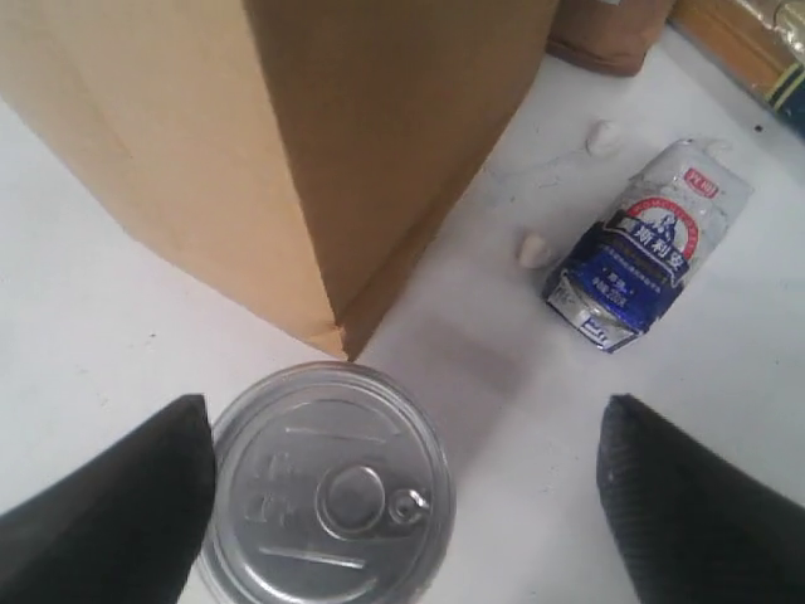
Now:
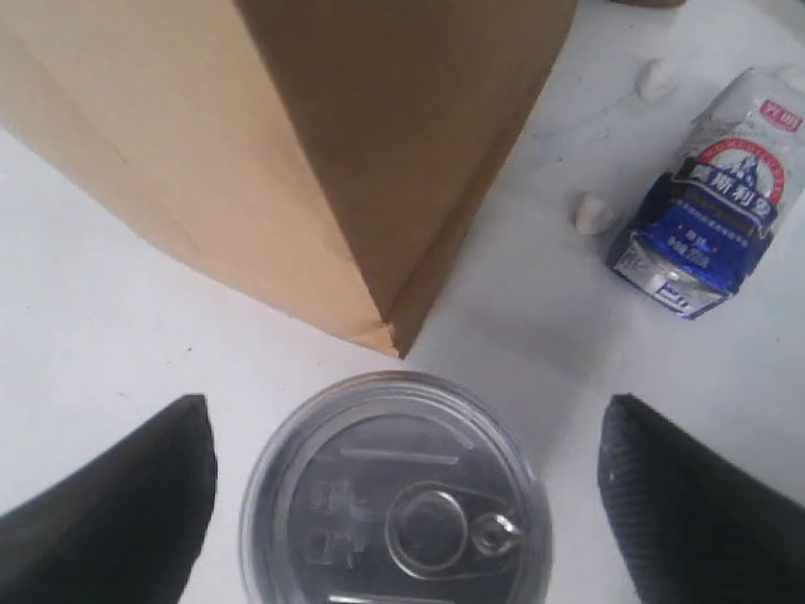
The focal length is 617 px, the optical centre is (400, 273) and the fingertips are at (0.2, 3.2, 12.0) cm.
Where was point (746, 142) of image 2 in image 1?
[669, 203]
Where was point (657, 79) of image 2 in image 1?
[604, 138]
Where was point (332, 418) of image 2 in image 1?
[279, 399]
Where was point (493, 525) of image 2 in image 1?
[407, 499]
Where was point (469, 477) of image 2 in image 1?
[392, 458]
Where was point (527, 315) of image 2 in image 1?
[467, 334]
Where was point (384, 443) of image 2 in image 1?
[322, 424]
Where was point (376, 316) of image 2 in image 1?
[330, 317]
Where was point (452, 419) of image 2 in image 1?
[384, 408]
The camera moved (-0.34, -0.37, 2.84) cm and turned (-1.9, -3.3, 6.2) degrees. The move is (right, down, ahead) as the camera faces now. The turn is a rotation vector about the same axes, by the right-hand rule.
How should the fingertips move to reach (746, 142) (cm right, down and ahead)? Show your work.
In image 1: (669, 203)
Lens distortion: small
Without the rotation = (669, 203) rotated by (1.9, 3.3, -6.2) degrees = (703, 148)
Parallax in x = 703 - 746 = -43 px
Pixels from centre = 703 - 400 = 303 px
Depth = (focal length * move right - pixels from centre * move ahead) / parallax = (617 * (-0.34) - 303 * 2.84) / (-43) = (-209.78 - 860.52) / (-43) = -1070.3 / (-43) = 24.9 cm
Right of the camera ≈ 13.8 cm
Down from the camera ≈ -5.2 cm
Offset = (right, down, depth) - fingertips = (13.8, -5.2, 24.9) - (0.2, 3.2, 12.0) = (13.6, -8.4, 12.9) cm
Between the fingers? no
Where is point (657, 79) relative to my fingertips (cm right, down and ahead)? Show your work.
In image 1: (604, 138)
Lens distortion: small
Without the rotation = (604, 138) rotated by (1.9, 3.3, -6.2) degrees = (629, 90)
Parallax in x = 629 - 657 = -28 px
Pixels from centre = 629 - 400 = 229 px
Depth = (focal length * move right - pixels from centre * move ahead) / parallax = (617 * (-0.34) - 229 * 2.84) / (-28) = (-209.78 - 650.36) / (-28) = -860.14 / (-28) = 30.7 cm
Right of the camera ≈ 12.6 cm
Down from the camera ≈ -9.5 cm
Offset = (right, down, depth) - fingertips = (12.6, -9.5, 30.7) - (0.2, 3.2, 12.0) = (12.4, -12.7, 18.7) cm
Between the fingers? no
